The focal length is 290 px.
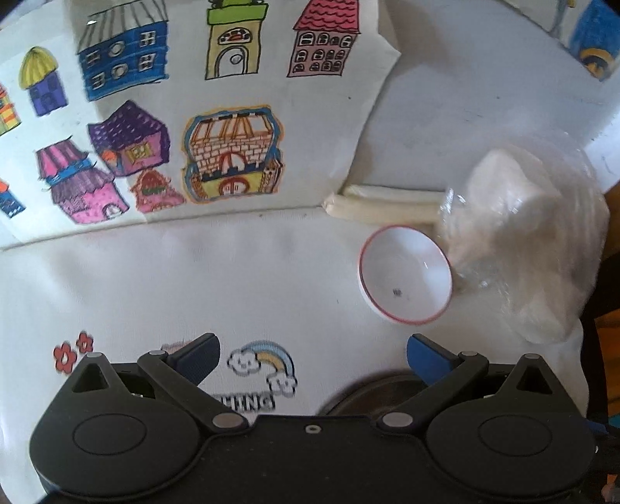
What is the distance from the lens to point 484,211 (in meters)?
0.19

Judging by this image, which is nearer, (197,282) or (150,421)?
(150,421)

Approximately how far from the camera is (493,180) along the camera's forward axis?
180 mm

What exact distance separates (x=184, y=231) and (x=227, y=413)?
0.22 meters

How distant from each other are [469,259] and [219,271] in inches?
8.57

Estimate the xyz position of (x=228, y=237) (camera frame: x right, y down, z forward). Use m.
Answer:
(-0.077, -0.027, 0.255)

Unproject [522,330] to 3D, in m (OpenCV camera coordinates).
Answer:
(0.225, 0.068, 0.246)

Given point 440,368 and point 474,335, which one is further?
point 474,335

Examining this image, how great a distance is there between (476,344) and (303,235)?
0.675ft

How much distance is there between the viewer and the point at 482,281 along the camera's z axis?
24.6cm

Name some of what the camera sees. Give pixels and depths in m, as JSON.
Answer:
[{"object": "pale rolled stick", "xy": [384, 205], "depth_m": 0.268}]

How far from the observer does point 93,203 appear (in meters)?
0.20

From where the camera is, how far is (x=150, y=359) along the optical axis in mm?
85

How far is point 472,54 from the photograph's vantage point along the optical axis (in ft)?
0.46

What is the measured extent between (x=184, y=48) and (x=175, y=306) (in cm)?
19.5

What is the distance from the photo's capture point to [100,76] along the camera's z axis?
10.6cm

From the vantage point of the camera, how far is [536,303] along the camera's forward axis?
0.21m

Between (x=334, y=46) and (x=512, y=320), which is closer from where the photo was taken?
(x=334, y=46)
